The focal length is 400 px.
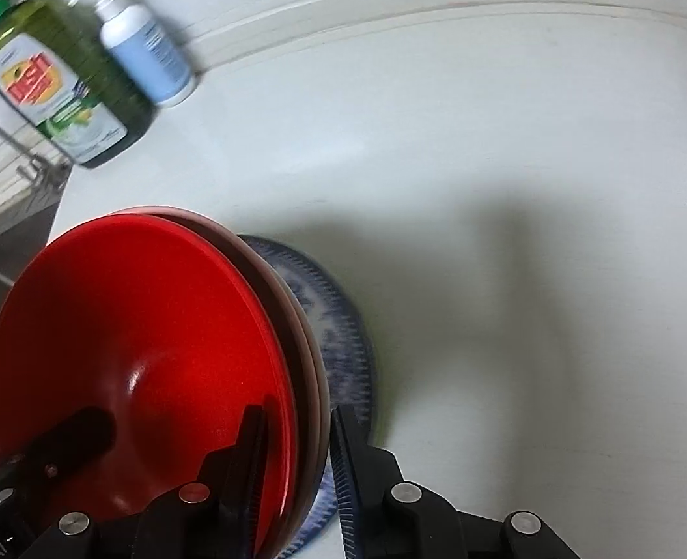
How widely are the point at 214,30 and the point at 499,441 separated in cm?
46.9

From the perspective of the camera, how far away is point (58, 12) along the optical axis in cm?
24.2

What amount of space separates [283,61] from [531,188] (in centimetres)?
28.3

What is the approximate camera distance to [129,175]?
35.9 cm

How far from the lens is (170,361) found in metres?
0.141

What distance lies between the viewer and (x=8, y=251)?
481 mm

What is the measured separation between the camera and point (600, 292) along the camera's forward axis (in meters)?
0.207

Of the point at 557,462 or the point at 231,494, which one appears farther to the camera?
the point at 557,462

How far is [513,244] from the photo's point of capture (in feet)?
0.766

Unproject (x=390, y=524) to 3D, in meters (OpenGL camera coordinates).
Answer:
(0.011, -0.048, -0.069)

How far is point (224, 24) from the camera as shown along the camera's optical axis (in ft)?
1.217

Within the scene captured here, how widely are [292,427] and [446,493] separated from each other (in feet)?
0.472

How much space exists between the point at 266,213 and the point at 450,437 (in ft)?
0.647

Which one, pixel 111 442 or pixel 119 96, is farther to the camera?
pixel 119 96

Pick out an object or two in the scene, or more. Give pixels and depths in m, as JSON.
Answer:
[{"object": "dish soap bottle", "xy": [57, 82], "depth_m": 0.278}]

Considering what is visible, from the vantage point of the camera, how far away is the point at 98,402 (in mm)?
134

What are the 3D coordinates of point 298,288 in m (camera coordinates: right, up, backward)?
(-0.026, -0.005, -0.229)

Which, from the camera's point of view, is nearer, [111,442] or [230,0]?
[111,442]
